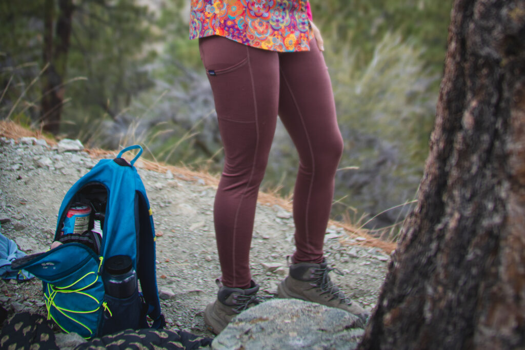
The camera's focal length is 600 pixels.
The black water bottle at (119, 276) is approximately 0.08 m in width.
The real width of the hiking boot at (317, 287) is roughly 0.11 m.
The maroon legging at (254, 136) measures 0.29 m across.
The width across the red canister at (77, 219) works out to 0.06 m.
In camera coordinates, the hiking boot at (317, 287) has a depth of 1.63 m.
